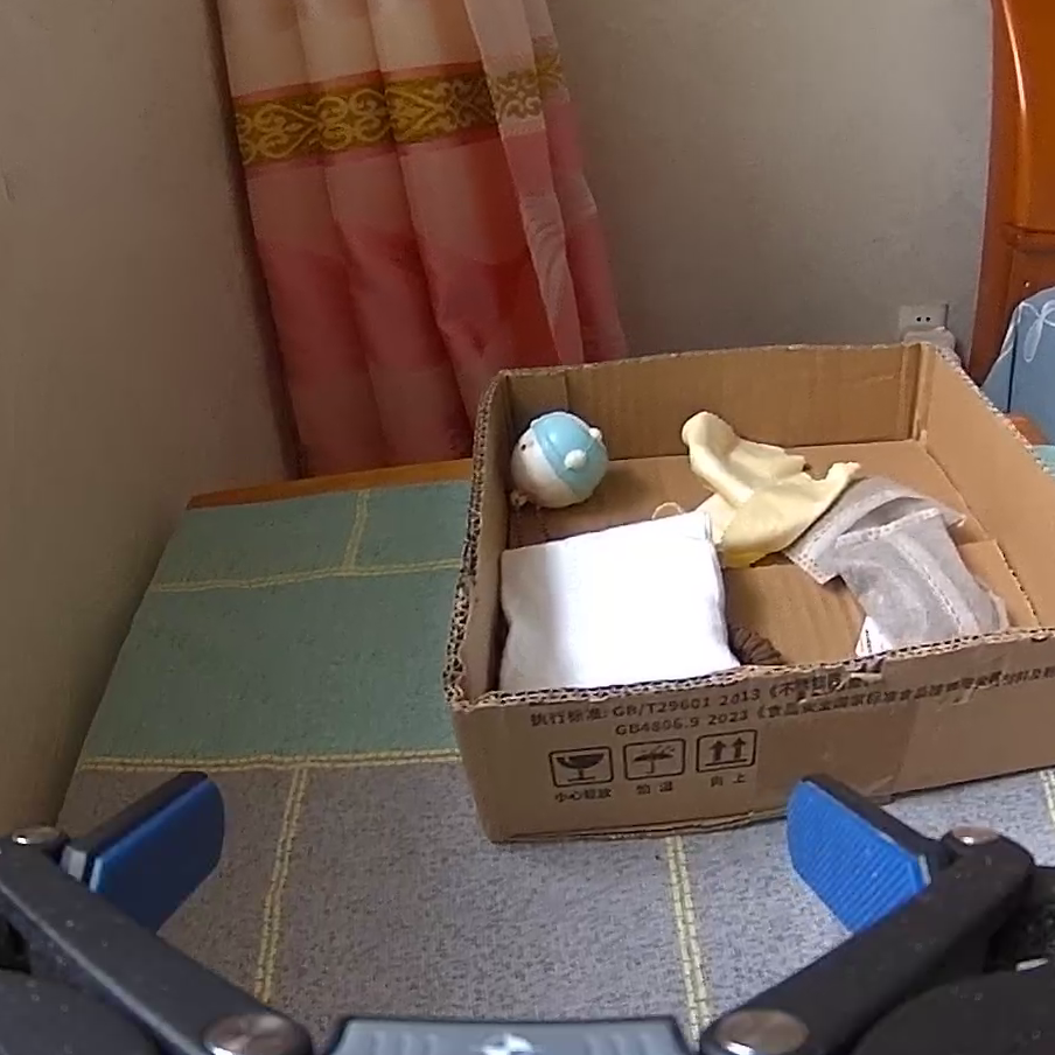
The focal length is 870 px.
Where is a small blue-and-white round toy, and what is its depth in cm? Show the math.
Location: (560, 475)
Edges: (529, 499), (587, 423)
Apparent size = sqrt((587 - 529)^2 + (499 - 423)^2) = 96 px
True size: about 4.8 cm
Distance from the camera = focal length * true size / apparent size = 870 * 4.8 / 96 = 43.5 cm
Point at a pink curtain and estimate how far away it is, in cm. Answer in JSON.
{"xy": [399, 142], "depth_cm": 69.6}
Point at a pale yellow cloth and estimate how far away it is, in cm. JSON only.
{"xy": [749, 493], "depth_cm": 40.9}
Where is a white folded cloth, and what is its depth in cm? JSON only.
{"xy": [609, 615], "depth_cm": 35.9}
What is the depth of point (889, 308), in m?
1.21
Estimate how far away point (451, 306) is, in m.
0.78
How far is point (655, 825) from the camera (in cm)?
30.6
